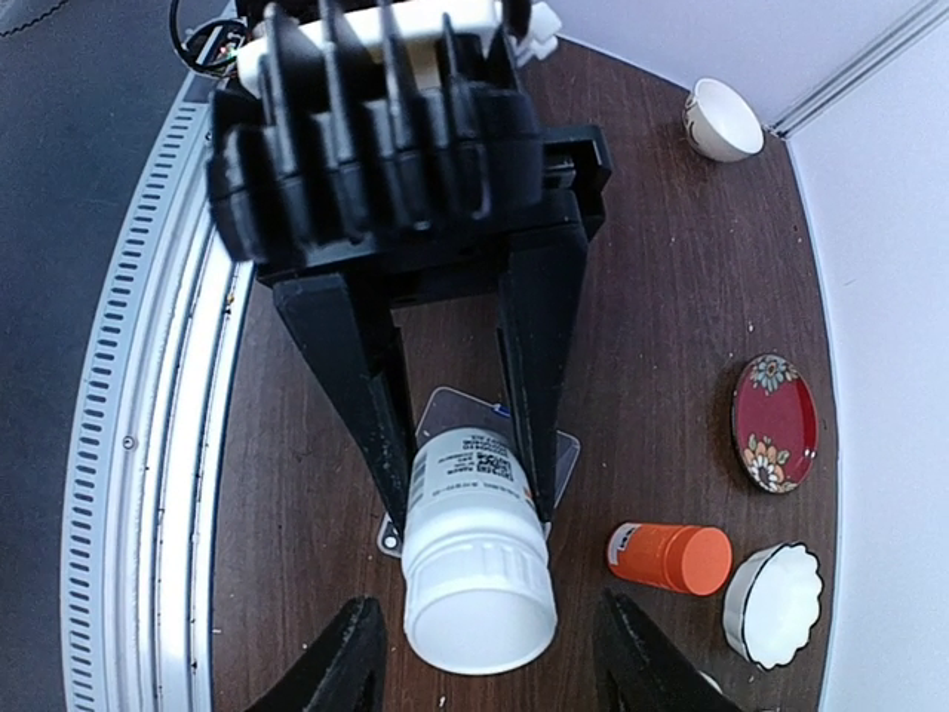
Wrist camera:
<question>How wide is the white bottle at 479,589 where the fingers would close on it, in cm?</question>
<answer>Just about 3.0 cm.</answer>
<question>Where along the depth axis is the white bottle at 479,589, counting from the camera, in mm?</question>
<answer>I'd say 82 mm.</answer>
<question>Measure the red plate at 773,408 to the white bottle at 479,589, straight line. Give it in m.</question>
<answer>I'd say 0.543 m.</answer>
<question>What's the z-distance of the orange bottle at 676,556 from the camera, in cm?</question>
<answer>Roughly 32.1 cm.</answer>
